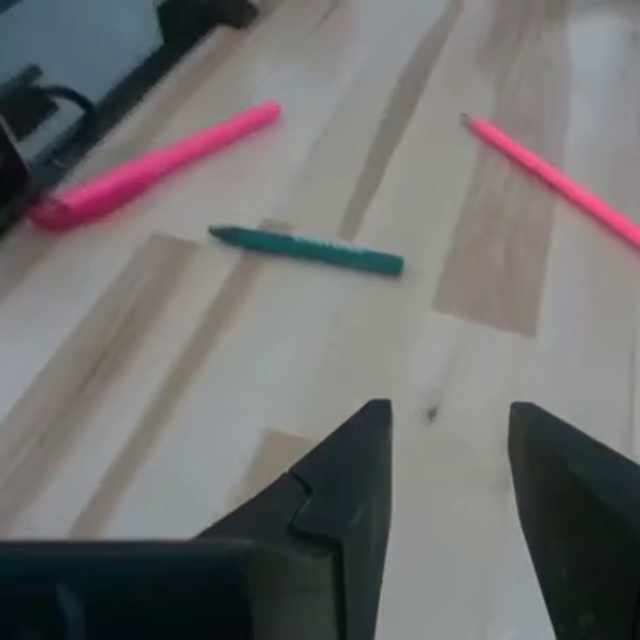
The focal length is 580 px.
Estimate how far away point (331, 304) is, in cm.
24.7
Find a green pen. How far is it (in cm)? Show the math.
Position in the image: (292, 246)
Edge pixels: (208, 230), (402, 266)
Size in pixels = sqrt((402 - 208)^2 + (266 - 230)^2) = 197 px
True size ≈ 8.9 cm
Distance from the camera = focal length * true size / size in pixels = 580 * 8.9 / 197 = 26.2 cm
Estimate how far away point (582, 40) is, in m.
0.420
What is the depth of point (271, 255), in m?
0.260
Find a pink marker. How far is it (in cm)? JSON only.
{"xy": [89, 201], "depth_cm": 25.7}
